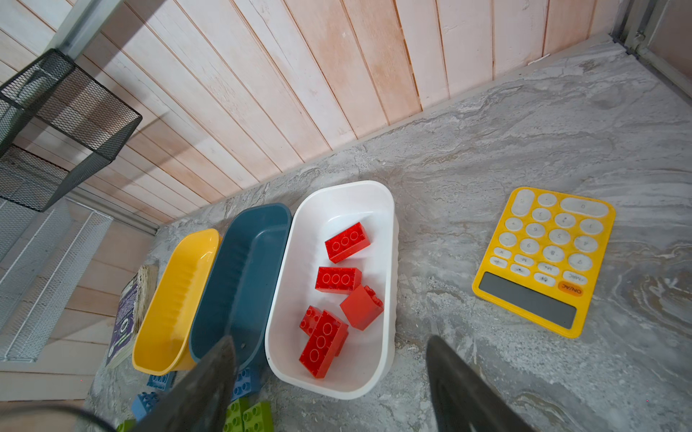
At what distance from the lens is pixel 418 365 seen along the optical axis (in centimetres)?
27.0

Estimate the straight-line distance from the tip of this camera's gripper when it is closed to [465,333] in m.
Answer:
0.24

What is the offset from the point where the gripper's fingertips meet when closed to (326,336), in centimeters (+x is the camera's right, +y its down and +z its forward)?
(-0.3, 9.4, 20.4)

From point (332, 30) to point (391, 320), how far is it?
0.40m

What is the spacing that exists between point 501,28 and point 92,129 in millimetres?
800

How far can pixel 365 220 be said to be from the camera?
387 mm

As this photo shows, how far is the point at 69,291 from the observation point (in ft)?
1.83

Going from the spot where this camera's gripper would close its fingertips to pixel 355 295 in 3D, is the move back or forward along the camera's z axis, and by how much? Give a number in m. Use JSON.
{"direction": "forward", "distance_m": 0.213}

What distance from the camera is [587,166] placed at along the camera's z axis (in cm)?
27.5

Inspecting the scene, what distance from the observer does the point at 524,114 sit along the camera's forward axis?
34.0 centimetres

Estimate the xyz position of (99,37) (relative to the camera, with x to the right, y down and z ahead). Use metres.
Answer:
(-0.381, -0.271, 0.400)

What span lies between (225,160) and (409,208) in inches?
18.08

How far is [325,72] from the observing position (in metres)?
0.42

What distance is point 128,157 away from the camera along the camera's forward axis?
0.61 meters

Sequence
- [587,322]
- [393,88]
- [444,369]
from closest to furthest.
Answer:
[444,369], [587,322], [393,88]

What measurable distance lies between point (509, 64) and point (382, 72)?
8.11 inches

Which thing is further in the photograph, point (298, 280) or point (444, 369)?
point (298, 280)

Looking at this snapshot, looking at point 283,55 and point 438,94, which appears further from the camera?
point 438,94

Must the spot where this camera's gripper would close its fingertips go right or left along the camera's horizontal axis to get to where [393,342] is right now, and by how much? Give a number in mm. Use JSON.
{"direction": "right", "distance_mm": 72}

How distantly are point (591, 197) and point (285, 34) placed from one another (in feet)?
1.47

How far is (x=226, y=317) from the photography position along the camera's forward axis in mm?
437

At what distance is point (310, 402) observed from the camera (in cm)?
31.0

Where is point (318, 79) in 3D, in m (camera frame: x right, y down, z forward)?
(-0.019, -0.223, 0.434)

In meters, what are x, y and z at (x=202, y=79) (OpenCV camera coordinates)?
(-0.234, -0.229, 0.445)

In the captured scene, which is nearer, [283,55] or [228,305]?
[283,55]

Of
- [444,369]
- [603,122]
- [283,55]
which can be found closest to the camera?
[444,369]

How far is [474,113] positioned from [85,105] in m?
0.73
